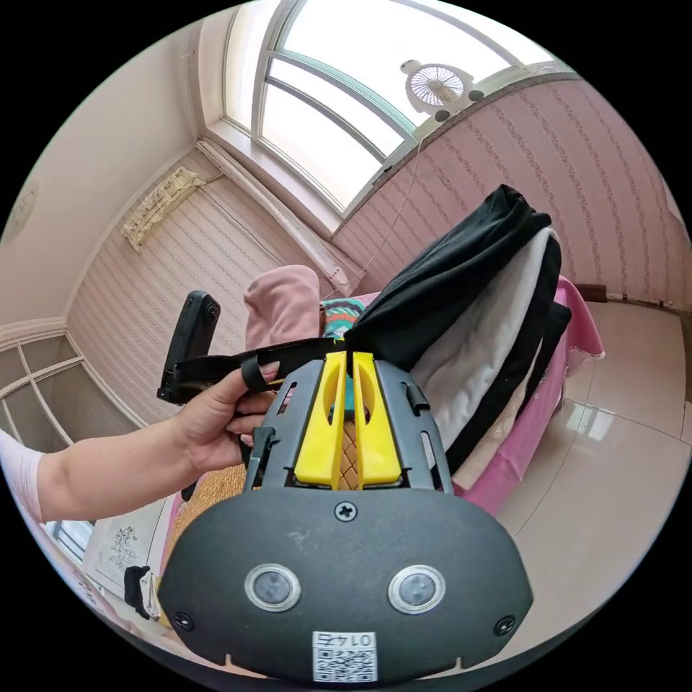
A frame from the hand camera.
Input: What's the camera depth reading for the surface at (x=264, y=510), in centimeters?
Output: 4
Input: Camera distance of the surface at (x=346, y=525), in centimeters?
Output: 4
Input: is the surface at (x=370, y=521) further away than 8 cm from cam
Answer yes or no.
Output: No.
Input: What is the distance between the surface at (x=370, y=521) and the surface at (x=264, y=510), measured point to point, in centimeters?
Output: 3
